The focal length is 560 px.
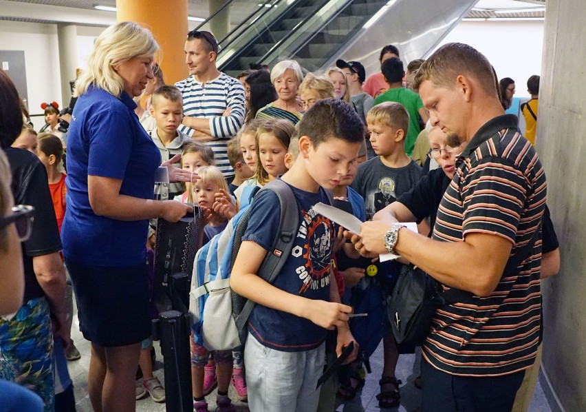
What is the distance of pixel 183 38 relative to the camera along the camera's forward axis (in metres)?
8.23

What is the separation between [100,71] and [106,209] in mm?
549

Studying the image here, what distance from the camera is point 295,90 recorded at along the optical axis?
437 centimetres

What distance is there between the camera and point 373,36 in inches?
394

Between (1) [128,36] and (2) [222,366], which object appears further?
(2) [222,366]

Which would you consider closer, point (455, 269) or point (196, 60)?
point (455, 269)

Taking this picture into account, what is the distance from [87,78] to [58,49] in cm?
1690

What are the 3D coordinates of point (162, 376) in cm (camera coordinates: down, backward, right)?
(102, -340, -78)

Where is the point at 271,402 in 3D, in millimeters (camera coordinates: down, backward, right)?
(693, -1990, -76)

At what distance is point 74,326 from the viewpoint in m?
4.10

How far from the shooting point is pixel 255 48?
9414 mm

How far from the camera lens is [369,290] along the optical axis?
290cm

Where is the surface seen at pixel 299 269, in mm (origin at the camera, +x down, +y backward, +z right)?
(219, -1940, 22)

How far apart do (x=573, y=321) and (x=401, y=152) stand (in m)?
1.30

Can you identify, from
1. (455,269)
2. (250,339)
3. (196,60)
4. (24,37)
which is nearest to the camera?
(455,269)

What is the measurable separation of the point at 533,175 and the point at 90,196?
1551mm

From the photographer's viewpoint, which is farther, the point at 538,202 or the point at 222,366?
the point at 222,366

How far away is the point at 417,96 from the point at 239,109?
223 centimetres

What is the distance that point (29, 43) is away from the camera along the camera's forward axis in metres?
16.3

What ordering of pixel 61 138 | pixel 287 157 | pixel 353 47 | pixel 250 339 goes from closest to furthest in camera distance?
pixel 250 339
pixel 287 157
pixel 61 138
pixel 353 47

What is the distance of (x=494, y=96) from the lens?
62.1 inches

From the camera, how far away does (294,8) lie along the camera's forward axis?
9977 millimetres

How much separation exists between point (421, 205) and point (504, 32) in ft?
77.0
